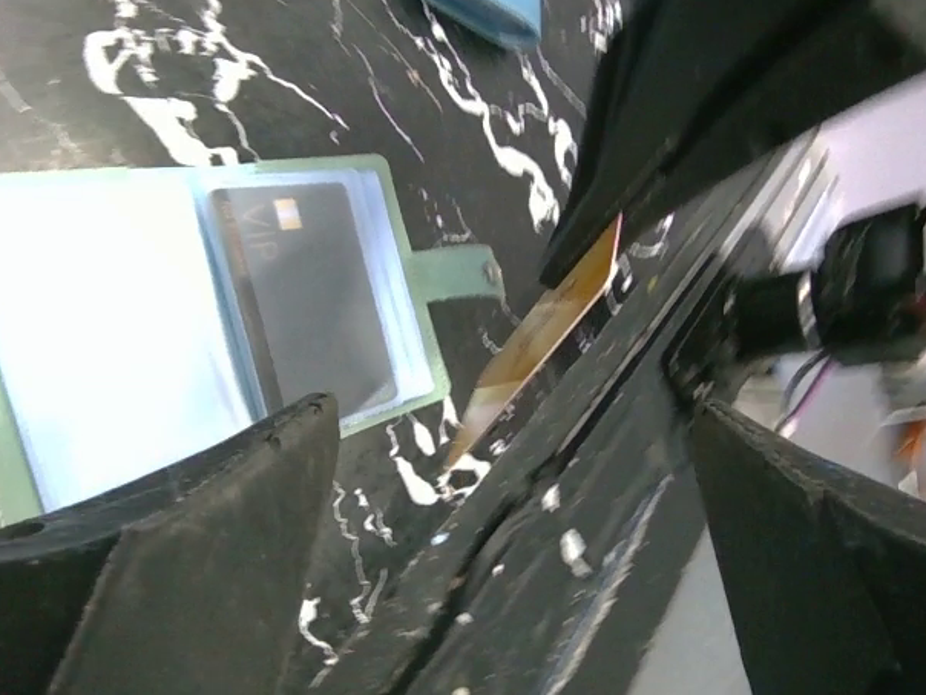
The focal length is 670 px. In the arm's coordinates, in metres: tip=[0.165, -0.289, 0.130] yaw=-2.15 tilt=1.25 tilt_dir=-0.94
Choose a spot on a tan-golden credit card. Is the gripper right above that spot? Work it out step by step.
Tan-golden credit card: at (560, 310)
Where the gripper would land: (266, 434)
Gap right in the picture ≈ 0.041 m
Gap up in the picture ≈ 0.034 m
Picture right, in the arm's axes = (cos(yaw), sin(yaw)) = (cos(-2.15), sin(-2.15)) = (-0.547, -0.837)
Picture up, in the arm's axes = (-sin(yaw), cos(yaw)) = (0.837, -0.547)
Move = gap right · picture right + gap up · picture up = 0.041 · (-0.547, -0.837) + 0.034 · (0.837, -0.547) = (0.006, -0.053) m
Goal = tip + move = (0.165, -0.289) + (0.006, -0.053) = (0.171, -0.342) m
Length of the move = √(0.006² + (-0.053)²) = 0.053 m
Lined up (within 0.02 m)? 0.053 ≥ 0.02, so no
